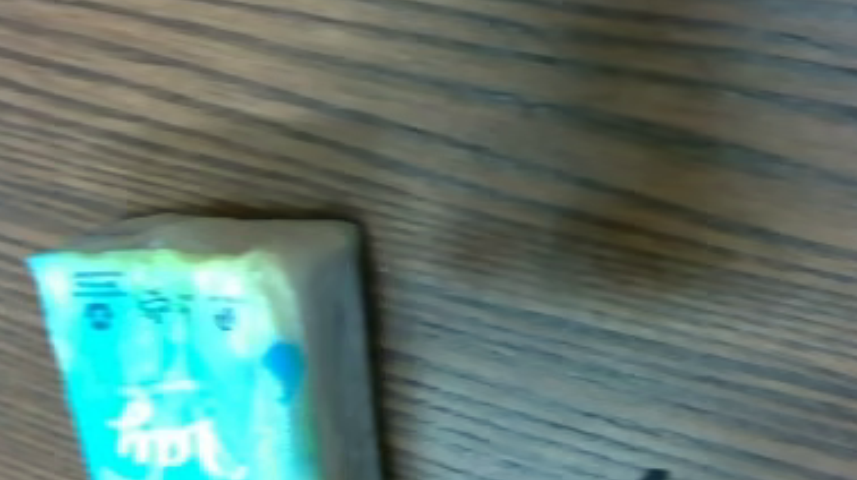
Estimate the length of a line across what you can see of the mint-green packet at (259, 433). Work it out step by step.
Physical size ≈ 5.1 cm
Edge pixels: (84, 450), (373, 422)
Apparent size = √((373 - 84)² + (450 - 422)²) = 290 px
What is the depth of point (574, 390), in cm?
12.9
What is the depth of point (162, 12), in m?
0.127
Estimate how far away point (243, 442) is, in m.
0.120
